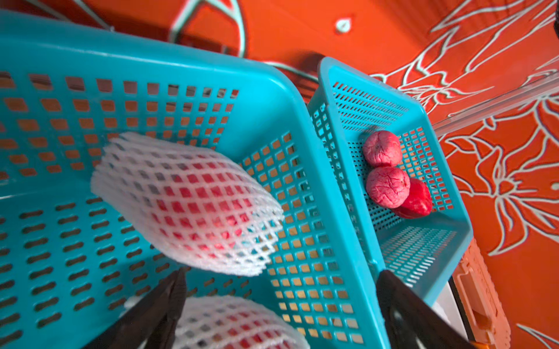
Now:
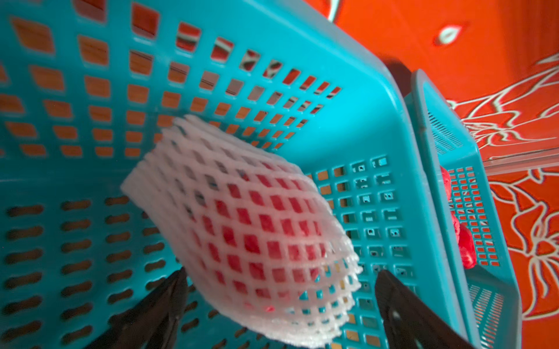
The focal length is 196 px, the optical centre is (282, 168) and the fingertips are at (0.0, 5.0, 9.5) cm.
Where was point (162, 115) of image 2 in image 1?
[109, 134]
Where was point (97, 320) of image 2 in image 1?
[94, 279]
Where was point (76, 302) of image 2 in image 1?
[77, 269]
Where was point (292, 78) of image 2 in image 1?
[192, 92]
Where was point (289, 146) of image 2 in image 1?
[224, 138]
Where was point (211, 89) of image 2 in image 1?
[135, 110]
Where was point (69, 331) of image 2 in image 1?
[75, 287]
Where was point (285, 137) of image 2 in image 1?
[217, 132]
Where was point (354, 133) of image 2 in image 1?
[267, 119]
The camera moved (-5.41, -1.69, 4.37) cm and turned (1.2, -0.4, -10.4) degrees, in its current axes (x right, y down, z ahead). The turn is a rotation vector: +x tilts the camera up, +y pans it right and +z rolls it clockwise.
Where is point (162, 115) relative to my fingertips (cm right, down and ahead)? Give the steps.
In image 1: (109, 134)
Lens distortion: small
Without the rotation = (109, 134) rotated by (-1.2, 0.4, 10.4) degrees = (121, 108)
Parallax in x = 121 - 162 = -41 px
Pixels from centre = 121 - 282 = -161 px
Depth = (focal length * move right - pixels from centre * move ahead) / parallax = (196 * (-5.41) - (-161) * 4.37) / (-41) = (-1060.36 - (-703.57)) / (-41) = -356.79 / (-41) = 8.7 cm
Right of the camera = (x - centre x) * depth / focal length = (162 - 282) * 8.7 / 196 = -5.3 cm
Down from the camera = (y - centre y) * depth / focal length = (115 - 168) * 8.7 / 196 = -2.4 cm
From the fingertips = (right, down, depth) - fingertips = (-5.3, -2.4, 8.7) - (0.0, 5.0, 9.5) = (-5.3, -7.4, -0.8) cm
Would the fingertips close on that exact spot? no
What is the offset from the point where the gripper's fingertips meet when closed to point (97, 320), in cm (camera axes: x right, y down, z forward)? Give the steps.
In image 1: (94, 279)
Lens distortion: small
Without the rotation = (94, 279) rotated by (-1.2, 0.4, 10.4) degrees = (77, 248)
Parallax in y = 248 - 320 = -72 px
Pixels from centre = 248 - 168 = 80 px
Depth = (focal length * move down - pixels from centre * move ahead) / parallax = (196 * (-1.69) - 80 * 4.37) / (-72) = (-331.24 - 349.6) / (-72) = -680.84 / (-72) = 9.5 cm
Right of the camera: about -9.0 cm
Down from the camera: about 6.9 cm
From the fingertips = (right, down, depth) - fingertips = (-9.0, 6.9, 9.5) - (0.0, 5.0, 9.5) = (-9.0, 1.9, 0.0) cm
Would the fingertips close on that exact spot? no
